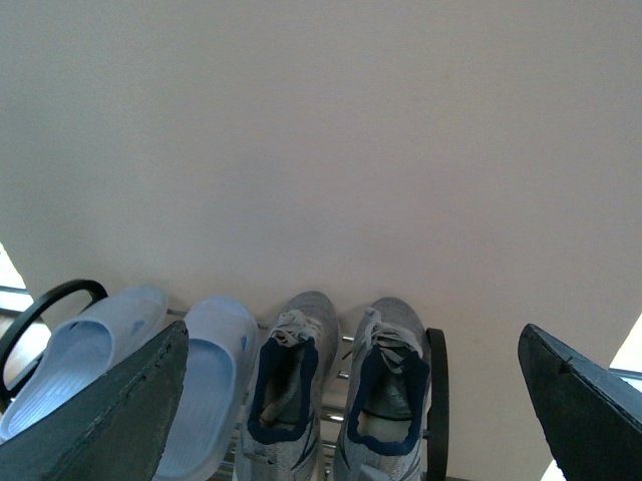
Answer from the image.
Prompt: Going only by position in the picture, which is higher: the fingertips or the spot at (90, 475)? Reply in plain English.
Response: In the picture, the fingertips appear higher than the spot at (90, 475).

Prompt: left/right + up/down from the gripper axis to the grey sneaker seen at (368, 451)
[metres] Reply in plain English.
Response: The sideways and vertical offset from the gripper's axis to the grey sneaker seen at (368, 451) is 0.027 m right and 0.214 m down.

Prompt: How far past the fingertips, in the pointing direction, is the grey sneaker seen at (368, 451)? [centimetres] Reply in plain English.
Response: The forward distance from the fingertips along the tool axis to the grey sneaker seen at (368, 451) is 10.5 cm.

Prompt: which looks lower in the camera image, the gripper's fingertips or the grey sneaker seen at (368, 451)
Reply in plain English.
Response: In the camera image, the grey sneaker seen at (368, 451) appears lower than the gripper's fingertips.

